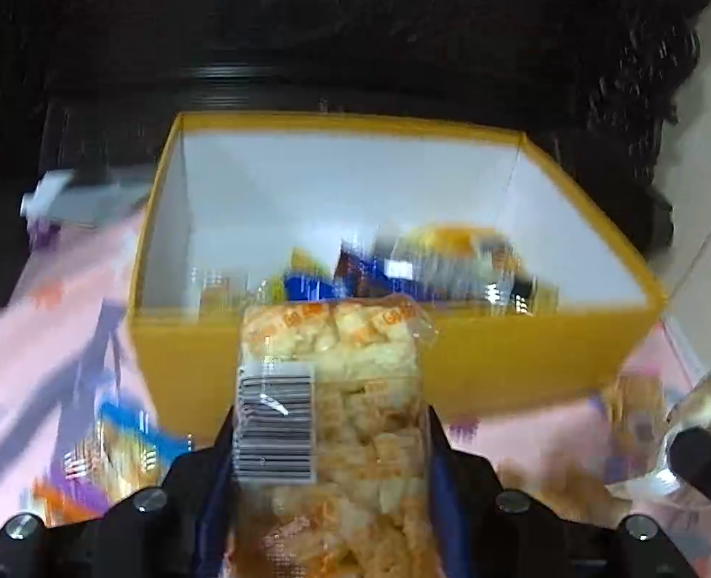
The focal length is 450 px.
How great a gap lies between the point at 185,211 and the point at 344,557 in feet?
1.114

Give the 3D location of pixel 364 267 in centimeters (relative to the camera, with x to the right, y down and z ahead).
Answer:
(0.6, -1.5, 31.6)

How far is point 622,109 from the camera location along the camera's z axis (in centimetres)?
42.3

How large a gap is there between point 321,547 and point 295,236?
13.92 inches

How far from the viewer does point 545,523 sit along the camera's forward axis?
0.067m

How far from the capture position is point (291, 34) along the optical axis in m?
0.387

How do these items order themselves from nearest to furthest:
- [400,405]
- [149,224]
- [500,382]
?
1. [400,405]
2. [149,224]
3. [500,382]

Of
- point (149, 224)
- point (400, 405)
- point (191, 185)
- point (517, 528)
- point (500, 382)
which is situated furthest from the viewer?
point (191, 185)

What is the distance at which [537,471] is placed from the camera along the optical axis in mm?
279

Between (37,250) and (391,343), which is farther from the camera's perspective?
(37,250)

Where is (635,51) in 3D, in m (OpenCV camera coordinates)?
(0.321, -0.269, 0.381)

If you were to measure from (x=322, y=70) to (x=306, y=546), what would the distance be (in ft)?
1.429

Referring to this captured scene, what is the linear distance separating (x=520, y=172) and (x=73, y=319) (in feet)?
1.381

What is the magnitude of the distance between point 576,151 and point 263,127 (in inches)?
15.64

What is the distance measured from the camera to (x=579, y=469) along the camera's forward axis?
0.897 ft

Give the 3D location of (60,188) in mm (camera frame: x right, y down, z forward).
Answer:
(-341, -121, 429)

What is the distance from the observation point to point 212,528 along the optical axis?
0.238ft

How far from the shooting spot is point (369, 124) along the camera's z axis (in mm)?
364

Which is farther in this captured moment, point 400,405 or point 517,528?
point 400,405

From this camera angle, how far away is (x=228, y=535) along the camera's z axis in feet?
0.280

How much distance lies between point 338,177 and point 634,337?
0.279 meters

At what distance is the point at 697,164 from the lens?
1.308 ft

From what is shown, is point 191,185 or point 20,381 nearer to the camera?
point 20,381
